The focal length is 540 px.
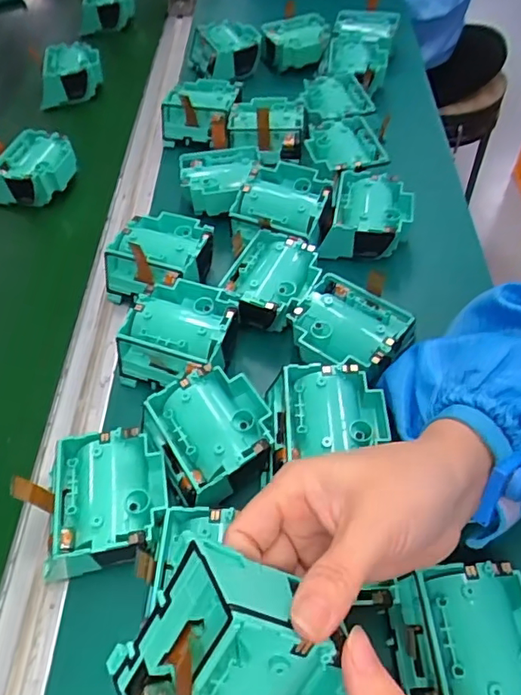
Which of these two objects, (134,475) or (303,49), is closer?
(134,475)

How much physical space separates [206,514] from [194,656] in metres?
0.104

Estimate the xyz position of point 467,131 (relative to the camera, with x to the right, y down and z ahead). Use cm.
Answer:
(40.7, -42.3, 105.6)

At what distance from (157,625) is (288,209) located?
0.327 metres

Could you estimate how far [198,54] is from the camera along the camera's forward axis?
65.7 cm

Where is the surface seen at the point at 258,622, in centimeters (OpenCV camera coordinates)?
(-0.1, 9.1, 17.8)

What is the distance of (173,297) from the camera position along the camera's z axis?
0.405m

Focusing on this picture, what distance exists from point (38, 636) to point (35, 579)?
0.033m

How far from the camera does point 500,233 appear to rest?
1671 millimetres

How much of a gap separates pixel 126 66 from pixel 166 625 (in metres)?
0.746

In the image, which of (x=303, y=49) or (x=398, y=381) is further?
(x=303, y=49)

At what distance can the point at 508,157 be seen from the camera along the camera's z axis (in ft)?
4.882

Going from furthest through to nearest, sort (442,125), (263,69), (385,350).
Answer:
(442,125) > (263,69) > (385,350)

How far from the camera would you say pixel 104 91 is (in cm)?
68.4

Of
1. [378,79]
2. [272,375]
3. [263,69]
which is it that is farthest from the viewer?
[263,69]

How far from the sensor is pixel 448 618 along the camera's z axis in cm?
26.7

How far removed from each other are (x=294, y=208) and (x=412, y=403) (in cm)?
19.1

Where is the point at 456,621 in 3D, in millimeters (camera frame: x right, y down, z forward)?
(97, 135, 266)

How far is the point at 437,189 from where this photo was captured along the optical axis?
3.250 feet

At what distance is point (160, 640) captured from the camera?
20.2cm

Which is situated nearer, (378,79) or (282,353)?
(282,353)

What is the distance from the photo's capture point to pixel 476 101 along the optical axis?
1052 mm

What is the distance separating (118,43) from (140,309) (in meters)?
0.564
